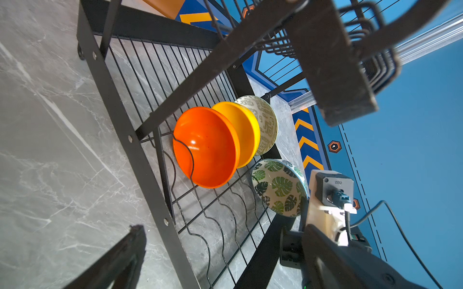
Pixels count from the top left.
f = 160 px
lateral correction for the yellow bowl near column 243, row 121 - right
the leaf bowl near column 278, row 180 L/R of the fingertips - right
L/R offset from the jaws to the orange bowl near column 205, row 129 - left: 3.3 centimeters
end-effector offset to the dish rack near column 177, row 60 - left: 9.8 centimeters; up: 7.8 centimeters; forward: 29.9 centimeters
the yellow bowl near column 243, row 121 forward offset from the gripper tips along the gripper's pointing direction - 17.6 centimeters
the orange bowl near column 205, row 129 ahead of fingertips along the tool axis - 16.9 centimeters
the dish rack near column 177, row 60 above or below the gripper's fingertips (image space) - above
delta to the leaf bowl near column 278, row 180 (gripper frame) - right: 11.8 centimeters; down: 14.8 centimeters; forward: 22.8 centimeters
